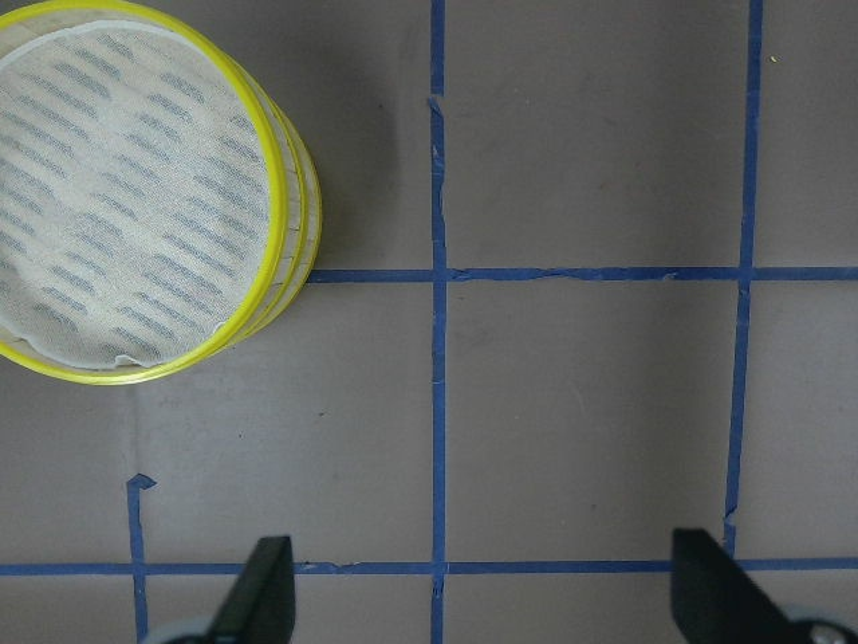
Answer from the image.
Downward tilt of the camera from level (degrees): 83°
